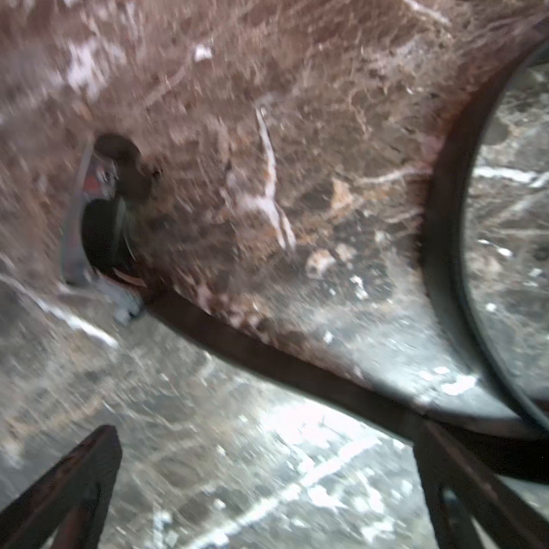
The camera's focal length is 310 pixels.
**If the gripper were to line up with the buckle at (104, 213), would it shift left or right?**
Pretty sure it's left.

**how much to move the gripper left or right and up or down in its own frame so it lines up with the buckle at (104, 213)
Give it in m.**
Move the gripper 0.071 metres to the left and 0.047 metres up.

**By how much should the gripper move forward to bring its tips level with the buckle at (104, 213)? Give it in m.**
About 0.068 metres along the axis.

